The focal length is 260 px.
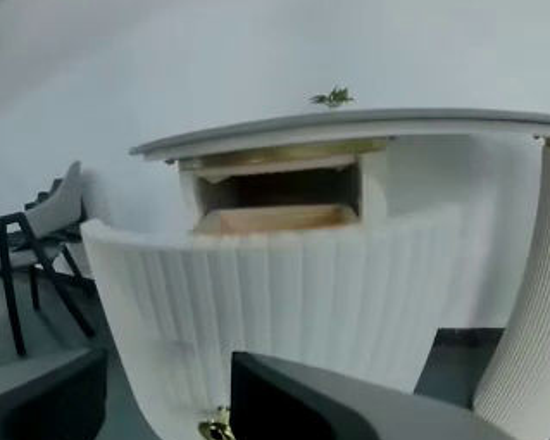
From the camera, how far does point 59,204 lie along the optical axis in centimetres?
73.8

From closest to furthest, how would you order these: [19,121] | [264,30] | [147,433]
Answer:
[147,433]
[264,30]
[19,121]

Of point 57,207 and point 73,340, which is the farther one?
point 73,340

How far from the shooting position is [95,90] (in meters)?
0.853

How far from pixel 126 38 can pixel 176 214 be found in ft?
2.408

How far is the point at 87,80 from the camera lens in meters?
0.844

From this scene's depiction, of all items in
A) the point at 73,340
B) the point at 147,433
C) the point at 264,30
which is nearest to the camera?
the point at 147,433

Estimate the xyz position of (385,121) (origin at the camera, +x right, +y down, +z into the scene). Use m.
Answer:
(0.113, -0.095, 0.265)

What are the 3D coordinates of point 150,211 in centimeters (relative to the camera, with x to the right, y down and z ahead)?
(-49.2, -3.8, 97.1)

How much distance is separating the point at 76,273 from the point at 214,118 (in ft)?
3.583

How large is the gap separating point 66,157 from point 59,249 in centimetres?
48.6

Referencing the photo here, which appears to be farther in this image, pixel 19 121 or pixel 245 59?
pixel 19 121

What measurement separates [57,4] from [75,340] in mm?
1621

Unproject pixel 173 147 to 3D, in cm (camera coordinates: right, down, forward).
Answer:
(-11.2, -8.5, 27.8)

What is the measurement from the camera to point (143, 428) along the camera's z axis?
585mm

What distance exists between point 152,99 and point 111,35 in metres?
0.356

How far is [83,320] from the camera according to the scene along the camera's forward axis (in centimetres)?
82.9

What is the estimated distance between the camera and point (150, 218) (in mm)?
980

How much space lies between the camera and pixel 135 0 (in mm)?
728

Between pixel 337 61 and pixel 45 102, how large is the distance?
1.315 meters

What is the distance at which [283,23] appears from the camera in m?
0.715

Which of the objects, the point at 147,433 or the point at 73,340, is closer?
the point at 147,433

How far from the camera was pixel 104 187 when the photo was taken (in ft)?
3.218
